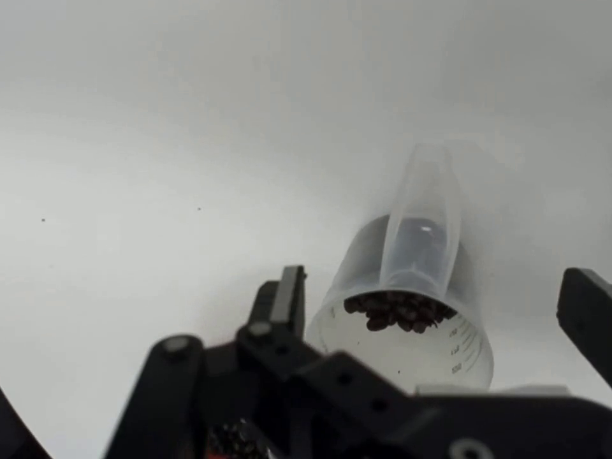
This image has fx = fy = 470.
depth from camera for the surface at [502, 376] Approximately 314 mm
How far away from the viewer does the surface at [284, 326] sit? Approximately 119 mm
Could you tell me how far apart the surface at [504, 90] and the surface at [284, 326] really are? Approximately 170 mm
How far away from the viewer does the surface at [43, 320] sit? Approximately 397 mm
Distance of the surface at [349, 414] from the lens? Approximately 84 mm
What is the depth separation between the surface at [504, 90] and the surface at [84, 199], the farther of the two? Approximately 99 mm
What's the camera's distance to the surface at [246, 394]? Approximately 116 mm
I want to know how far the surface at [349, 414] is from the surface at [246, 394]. Approximately 41 mm
